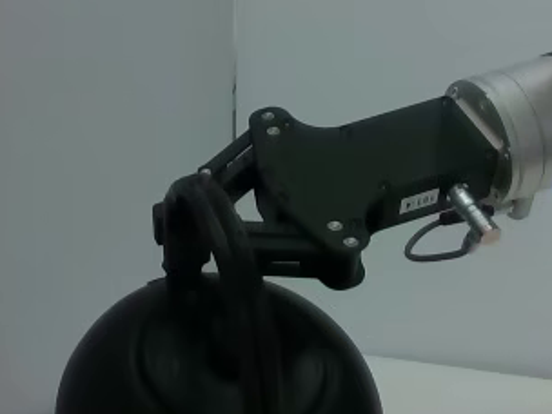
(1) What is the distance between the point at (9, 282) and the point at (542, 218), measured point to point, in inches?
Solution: 16.1 in
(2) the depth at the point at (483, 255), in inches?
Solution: Around 34.5 in.
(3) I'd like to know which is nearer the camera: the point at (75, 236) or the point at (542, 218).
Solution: Closer: the point at (75, 236)
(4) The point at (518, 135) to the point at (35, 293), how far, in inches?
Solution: ~14.4 in
